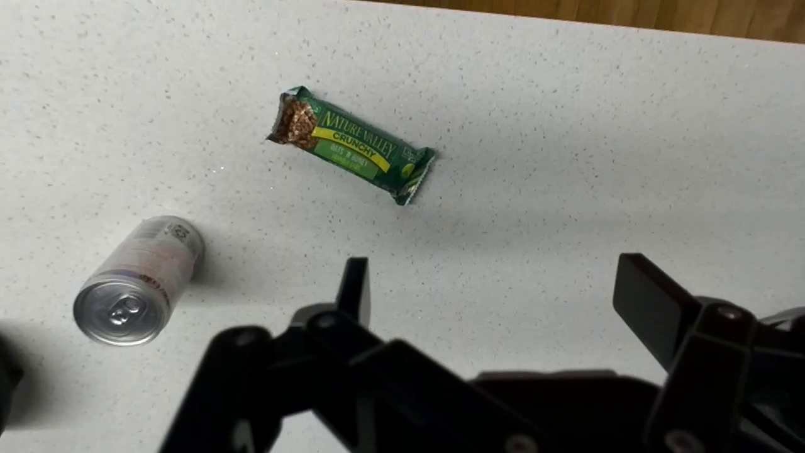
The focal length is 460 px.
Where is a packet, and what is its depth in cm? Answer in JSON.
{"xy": [351, 146], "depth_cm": 36.0}
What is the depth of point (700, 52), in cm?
40.1
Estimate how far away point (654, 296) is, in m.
0.14
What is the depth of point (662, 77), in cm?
40.5
